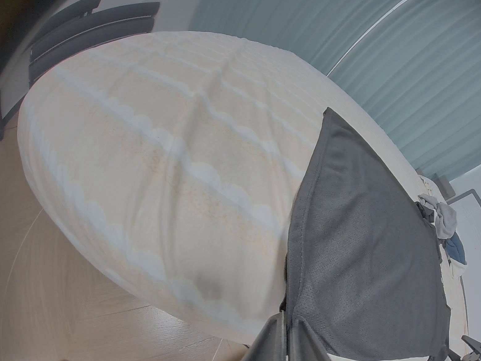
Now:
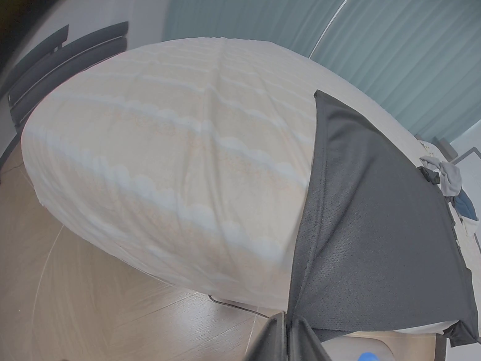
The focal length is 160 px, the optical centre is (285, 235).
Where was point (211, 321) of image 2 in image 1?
[177, 332]
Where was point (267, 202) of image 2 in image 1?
[228, 258]
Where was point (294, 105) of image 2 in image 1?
[296, 126]
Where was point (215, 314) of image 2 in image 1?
[181, 326]
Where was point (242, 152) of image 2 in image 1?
[213, 186]
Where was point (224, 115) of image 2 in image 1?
[206, 130]
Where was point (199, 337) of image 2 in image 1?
[163, 346]
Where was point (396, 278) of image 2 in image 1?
[368, 343]
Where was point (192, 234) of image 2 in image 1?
[142, 280]
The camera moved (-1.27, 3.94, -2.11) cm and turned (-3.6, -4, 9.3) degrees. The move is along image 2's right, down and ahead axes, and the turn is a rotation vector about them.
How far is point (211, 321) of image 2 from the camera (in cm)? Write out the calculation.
Match in image 1: (177, 332)
Lens distortion: too large to triangulate
Depth ~ 41.2 cm
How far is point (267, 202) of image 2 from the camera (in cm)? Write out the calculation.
Match in image 1: (228, 258)
Lens distortion: small
Corrected for the turn = (228, 258) rotated by (3.6, 4, -9.3) degrees = (244, 255)
Shift in y = 255 - 202 = 53 px
Pixels from centre = 255 - 235 = 20 px
Depth = (focal length * move down - pixels from centre * move ahead) / shift = (160 * 3.94 - 20 * (-2.11)) / 53 = (630.4 - (-42.2)) / 53 = 672.6 / 53 = 12.7 cm
